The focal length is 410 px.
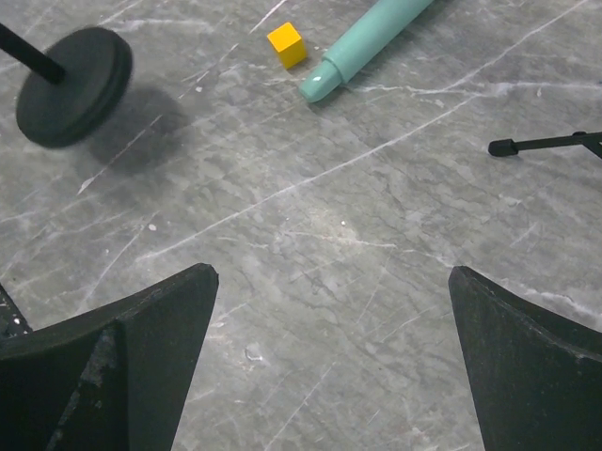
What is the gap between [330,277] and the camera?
1.075 ft

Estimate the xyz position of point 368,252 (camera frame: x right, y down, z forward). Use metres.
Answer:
(0.055, 0.022, 0.326)

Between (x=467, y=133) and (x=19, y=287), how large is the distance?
0.42 meters

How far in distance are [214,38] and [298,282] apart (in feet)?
0.88

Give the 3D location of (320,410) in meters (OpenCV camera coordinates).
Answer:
(0.015, 0.137, 0.302)

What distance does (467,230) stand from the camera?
31.1cm

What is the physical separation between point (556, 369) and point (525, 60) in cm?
35.4

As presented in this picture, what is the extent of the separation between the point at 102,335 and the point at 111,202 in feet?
1.12

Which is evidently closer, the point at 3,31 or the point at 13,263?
the point at 3,31

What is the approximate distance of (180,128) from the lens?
0.40 m

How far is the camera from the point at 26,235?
1.342 ft

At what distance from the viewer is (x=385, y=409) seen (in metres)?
0.29

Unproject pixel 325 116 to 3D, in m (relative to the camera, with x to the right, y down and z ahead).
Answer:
(0.023, -0.099, 0.369)

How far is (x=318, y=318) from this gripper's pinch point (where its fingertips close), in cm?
18.0

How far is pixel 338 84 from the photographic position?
361 millimetres

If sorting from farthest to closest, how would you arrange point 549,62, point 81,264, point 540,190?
point 81,264
point 549,62
point 540,190

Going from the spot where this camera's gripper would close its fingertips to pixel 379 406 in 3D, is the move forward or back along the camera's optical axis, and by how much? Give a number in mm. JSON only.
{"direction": "forward", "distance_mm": 143}

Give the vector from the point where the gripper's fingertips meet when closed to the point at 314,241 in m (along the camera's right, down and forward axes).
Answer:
(0.001, -0.004, 0.190)

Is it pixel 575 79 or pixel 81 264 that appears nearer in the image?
pixel 575 79

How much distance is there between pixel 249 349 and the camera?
1.075 feet

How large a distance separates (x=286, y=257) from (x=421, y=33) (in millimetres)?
244

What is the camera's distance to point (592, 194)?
295mm

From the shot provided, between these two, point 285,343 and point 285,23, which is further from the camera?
point 285,23

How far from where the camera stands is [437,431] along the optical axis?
27.8 cm

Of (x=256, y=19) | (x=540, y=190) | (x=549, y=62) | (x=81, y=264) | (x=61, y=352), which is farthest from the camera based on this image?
(x=256, y=19)

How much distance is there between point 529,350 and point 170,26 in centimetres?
47.0

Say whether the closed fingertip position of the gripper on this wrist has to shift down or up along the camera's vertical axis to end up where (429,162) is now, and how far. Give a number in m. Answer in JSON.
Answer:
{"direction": "up", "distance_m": 0.072}
